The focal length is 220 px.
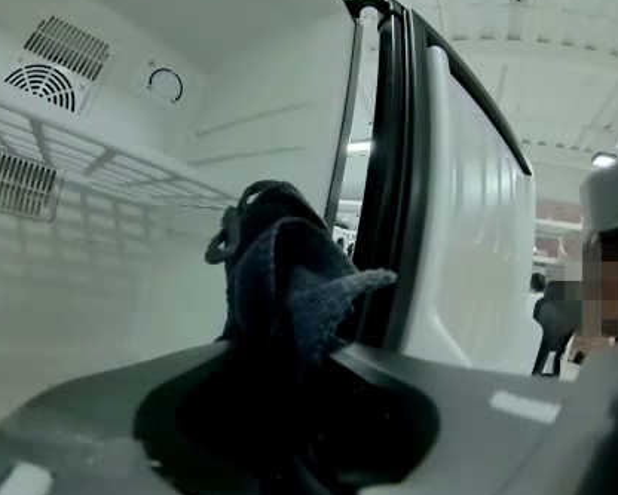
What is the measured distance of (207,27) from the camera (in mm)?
159

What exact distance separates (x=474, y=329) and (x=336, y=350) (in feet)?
0.69

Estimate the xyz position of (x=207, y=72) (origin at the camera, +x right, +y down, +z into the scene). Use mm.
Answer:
(-131, -233, 226)

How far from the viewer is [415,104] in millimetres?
133

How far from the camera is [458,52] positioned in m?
0.17

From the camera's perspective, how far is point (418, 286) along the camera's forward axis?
0.474ft

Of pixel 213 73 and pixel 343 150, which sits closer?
pixel 343 150

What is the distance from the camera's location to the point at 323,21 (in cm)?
15.2

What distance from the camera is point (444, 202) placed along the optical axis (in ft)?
0.47

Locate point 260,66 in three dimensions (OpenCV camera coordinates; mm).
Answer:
(-47, -194, 191)

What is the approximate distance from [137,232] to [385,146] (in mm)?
265

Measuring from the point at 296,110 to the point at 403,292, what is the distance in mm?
157

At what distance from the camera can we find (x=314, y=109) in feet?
0.51

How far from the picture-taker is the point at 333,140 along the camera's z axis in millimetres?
149

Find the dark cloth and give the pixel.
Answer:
(285,268)

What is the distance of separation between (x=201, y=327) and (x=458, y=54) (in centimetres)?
37.8
